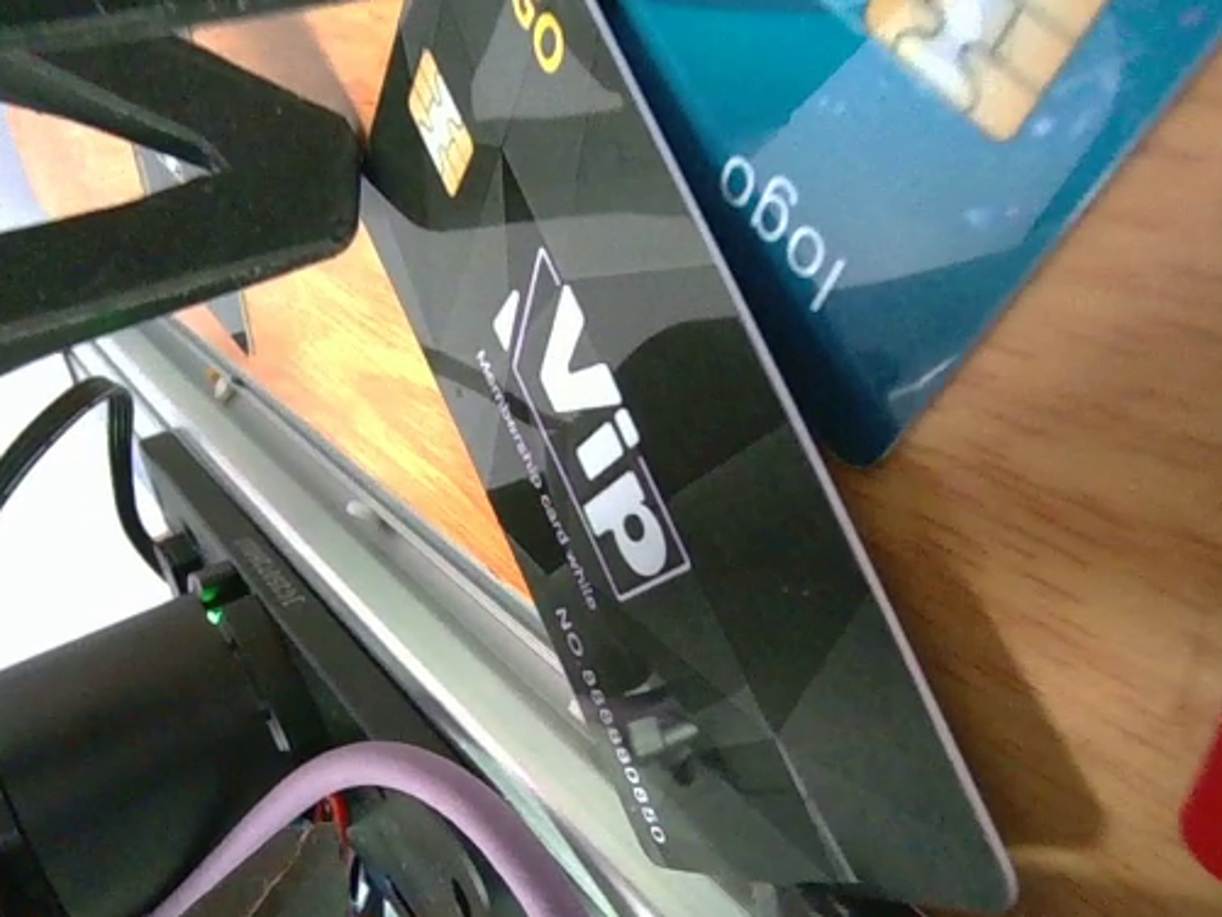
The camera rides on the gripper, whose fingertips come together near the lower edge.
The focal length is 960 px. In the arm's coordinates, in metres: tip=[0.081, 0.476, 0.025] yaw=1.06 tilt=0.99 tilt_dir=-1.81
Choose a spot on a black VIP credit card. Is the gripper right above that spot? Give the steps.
Black VIP credit card: pixel (757, 703)
Spot straight below the gripper: (661, 811)
Error right in the image ≈ 0.010 m
Error up in the image ≈ 0.026 m
Image right, in the arm's axes = (cos(yaw), sin(yaw)) = (cos(1.06), sin(1.06)) = (0.489, 0.872)
Image up, in the arm's axes = (-sin(yaw), cos(yaw)) = (-0.872, 0.489)
Move = error right * image right + error up * image up = 0.010 * (0.489, 0.872) + 0.026 * (-0.872, 0.489) = (-0.018, 0.021) m
Goal = tip + move = (0.081, 0.476) + (-0.018, 0.021) = (0.063, 0.497) m
Distance to move = sqrt((-0.018)^2 + 0.021^2) = 0.028 m
Lined up (within 0.02 m)? 0.028 >= 0.02, so no
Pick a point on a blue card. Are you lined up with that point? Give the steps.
Blue card: pixel (891, 130)
Spot straight below the gripper: (661, 811)
Error right in the image ≈ 0.009 m
Error up in the image ≈ 0.070 m
Image right, in the arm's axes = (cos(yaw), sin(yaw)) = (cos(1.06), sin(1.06)) = (0.489, 0.872)
Image up, in the arm's axes = (-sin(yaw), cos(yaw)) = (-0.872, 0.489)
Move = error right * image right + error up * image up = 0.009 * (0.489, 0.872) + 0.070 * (-0.872, 0.489) = (-0.057, 0.042) m
Goal = tip + move = (0.081, 0.476) + (-0.057, 0.042) = (0.024, 0.518) m
Distance to move = sqrt((-0.057)^2 + 0.042^2) = 0.071 m
Lined up (within 0.02 m)? 0.071 >= 0.02, so no
